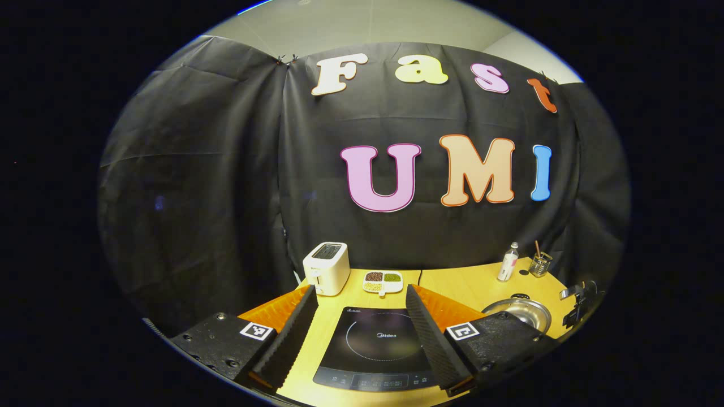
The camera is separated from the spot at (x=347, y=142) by 0.705 m.
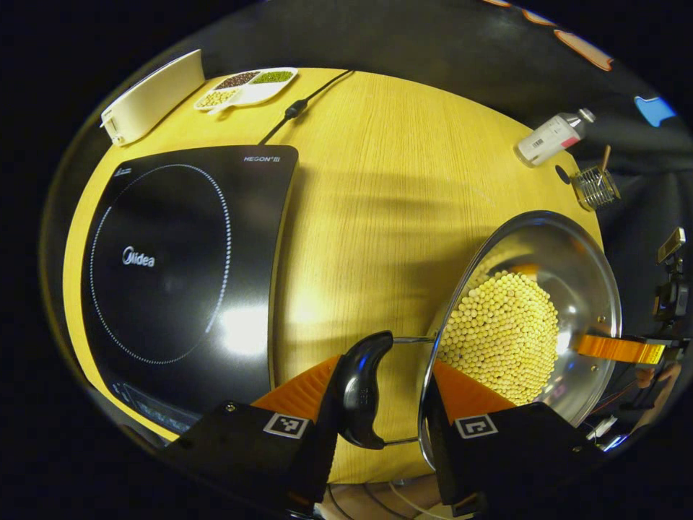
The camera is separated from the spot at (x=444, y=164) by 0.253 m.
